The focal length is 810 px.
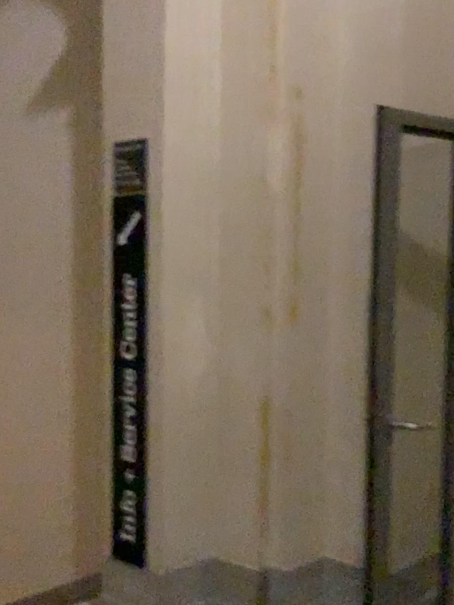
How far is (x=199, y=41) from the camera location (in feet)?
10.6

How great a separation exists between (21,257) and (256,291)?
1.70 meters

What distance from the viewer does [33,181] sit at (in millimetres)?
4333

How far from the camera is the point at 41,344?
14.2ft

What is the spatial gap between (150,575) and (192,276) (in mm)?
1228

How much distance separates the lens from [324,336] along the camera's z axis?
3281 millimetres

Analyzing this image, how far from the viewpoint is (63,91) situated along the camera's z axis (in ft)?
13.6

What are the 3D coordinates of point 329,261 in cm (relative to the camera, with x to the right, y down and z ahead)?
(41, -16, 326)

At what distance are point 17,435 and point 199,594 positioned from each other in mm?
1601

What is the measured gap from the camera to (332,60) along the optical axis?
3.23m

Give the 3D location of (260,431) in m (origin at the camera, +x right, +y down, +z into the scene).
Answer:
(0.13, 0.52, 3.24)

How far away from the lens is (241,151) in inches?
128

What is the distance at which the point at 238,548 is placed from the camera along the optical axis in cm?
332

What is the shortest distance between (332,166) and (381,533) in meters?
1.41

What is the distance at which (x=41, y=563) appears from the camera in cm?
437

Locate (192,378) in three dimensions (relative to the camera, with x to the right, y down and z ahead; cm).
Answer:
(-14, 31, 330)

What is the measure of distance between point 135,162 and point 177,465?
1.22 m
